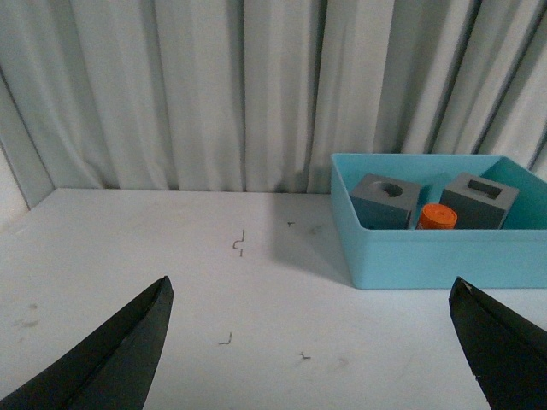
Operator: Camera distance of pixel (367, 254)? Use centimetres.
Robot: Pixel (367, 254) sits about 41.8 cm away.
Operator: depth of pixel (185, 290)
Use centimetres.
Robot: I'd estimate 45.5 cm.
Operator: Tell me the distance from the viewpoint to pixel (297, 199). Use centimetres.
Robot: That's 65.9 cm.
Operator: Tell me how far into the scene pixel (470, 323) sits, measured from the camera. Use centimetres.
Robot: It's 9.0 cm away.
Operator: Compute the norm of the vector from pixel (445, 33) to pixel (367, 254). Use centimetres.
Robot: I'd say 36.6 cm.
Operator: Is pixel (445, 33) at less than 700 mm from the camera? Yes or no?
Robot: yes
